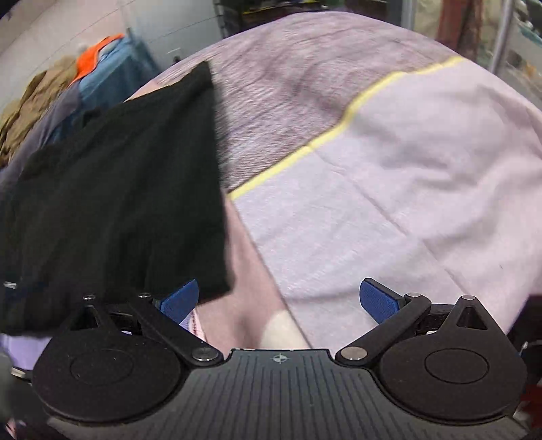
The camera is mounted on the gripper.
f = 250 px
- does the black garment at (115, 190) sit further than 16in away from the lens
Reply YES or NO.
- NO
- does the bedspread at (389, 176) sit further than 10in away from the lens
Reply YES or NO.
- NO
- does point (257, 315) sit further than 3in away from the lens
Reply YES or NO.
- YES
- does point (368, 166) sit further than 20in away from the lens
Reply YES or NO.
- NO
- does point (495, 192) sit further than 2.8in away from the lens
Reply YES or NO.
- YES
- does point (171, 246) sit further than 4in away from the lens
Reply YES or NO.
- YES
